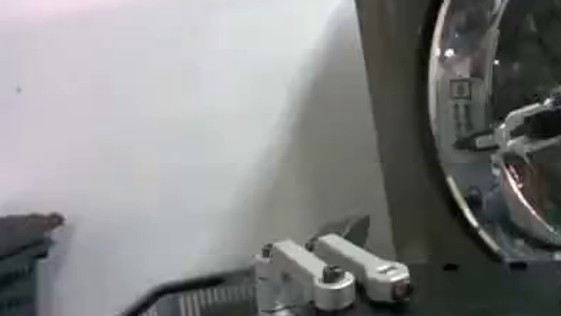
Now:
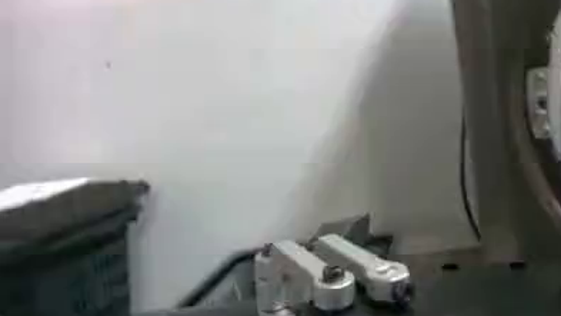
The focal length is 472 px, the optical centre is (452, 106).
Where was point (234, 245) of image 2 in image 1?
[157, 278]
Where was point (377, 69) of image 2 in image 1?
[311, 89]
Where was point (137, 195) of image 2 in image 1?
[49, 229]
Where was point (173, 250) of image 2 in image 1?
[89, 288]
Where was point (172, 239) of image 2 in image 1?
[88, 275]
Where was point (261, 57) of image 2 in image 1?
[189, 79]
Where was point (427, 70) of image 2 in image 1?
[361, 90]
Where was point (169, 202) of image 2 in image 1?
[86, 235]
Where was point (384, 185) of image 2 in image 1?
[320, 207]
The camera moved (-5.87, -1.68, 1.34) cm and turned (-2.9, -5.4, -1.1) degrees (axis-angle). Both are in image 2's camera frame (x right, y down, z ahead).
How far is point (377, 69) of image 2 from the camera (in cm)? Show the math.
Same point in image 1: (311, 89)
Lens distortion: small
With the camera's turn undone = (311, 89) rotated by (2.9, 5.4, 1.1) degrees = (358, 63)
Parallax in x = 358 - 377 = -19 px
Pixels from centre = 358 - 452 = -94 px
Depth = (focal length * move right - pixels from centre * move ahead) / parallax = (472 * (-5.87) - (-94) * 1.34) / (-19) = (-2770.64 - (-125.96)) / (-19) = -2644.68 / (-19) = 139.2 cm
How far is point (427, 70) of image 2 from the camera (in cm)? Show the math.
Same point in image 1: (361, 90)
Lens distortion: small
With the camera's turn undone = (361, 90) rotated by (2.9, 5.4, 1.1) degrees = (407, 65)
Parallax in x = 407 - 427 = -20 px
Pixels from centre = 407 - 452 = -45 px
Depth = (focal length * move right - pixels from centre * move ahead) / parallax = (472 * (-5.87) - (-45) * 1.34) / (-20) = (-2770.64 - (-60.3)) / (-20) = -2710.34 / (-20) = 135.5 cm
